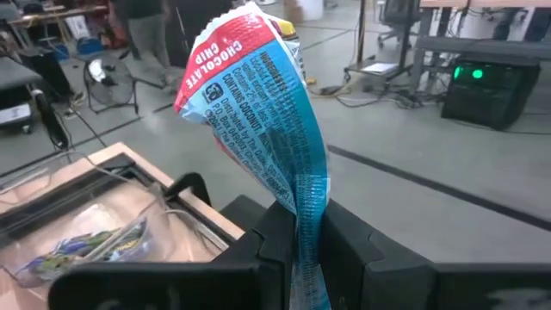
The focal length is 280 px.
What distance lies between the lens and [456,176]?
1.688 m

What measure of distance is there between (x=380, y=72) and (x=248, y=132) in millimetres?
3027

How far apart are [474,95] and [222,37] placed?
8.141 feet

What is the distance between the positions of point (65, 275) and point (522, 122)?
9.265ft

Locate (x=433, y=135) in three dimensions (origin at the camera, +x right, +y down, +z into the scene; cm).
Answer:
(116.6, -15.4, 206.5)

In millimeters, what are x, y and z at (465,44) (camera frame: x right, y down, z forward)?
(1447, -858, 2120)

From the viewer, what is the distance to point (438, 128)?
2136mm

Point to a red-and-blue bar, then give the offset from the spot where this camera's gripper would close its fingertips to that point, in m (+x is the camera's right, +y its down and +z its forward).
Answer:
(257,112), offset (-0.016, -0.031, -0.029)

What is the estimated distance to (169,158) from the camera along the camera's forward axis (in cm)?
196.6

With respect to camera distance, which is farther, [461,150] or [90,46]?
[90,46]

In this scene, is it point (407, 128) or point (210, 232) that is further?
point (407, 128)

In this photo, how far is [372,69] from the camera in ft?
9.439

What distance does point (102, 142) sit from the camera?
7.148ft

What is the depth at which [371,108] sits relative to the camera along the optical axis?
247.9cm

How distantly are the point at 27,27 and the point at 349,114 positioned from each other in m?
3.297

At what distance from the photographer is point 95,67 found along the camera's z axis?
2.595 m

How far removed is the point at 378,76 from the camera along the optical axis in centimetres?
282.3

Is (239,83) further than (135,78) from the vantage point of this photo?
No
